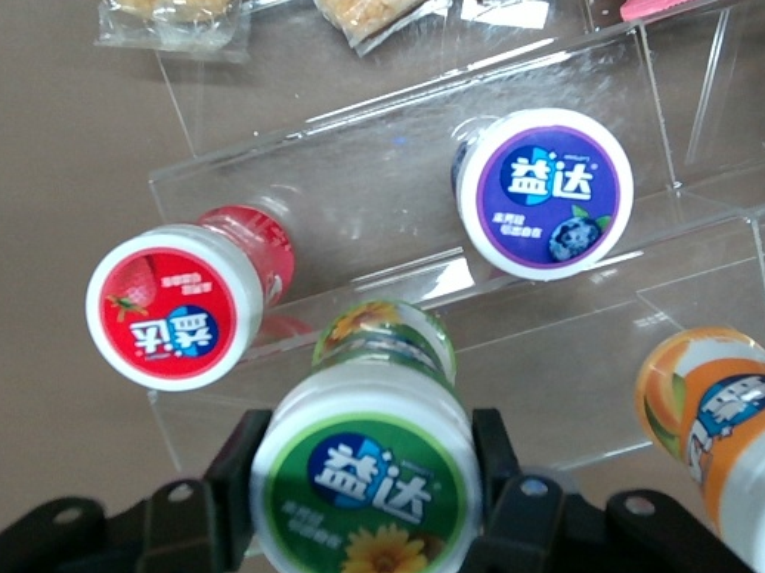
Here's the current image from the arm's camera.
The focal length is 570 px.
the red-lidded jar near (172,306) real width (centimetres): 5.2
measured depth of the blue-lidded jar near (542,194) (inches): 7.0
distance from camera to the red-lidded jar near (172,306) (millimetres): 184
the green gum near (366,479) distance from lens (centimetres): 12.6
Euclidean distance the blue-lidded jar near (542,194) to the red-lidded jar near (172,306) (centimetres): 12.4
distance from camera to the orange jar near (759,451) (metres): 0.137
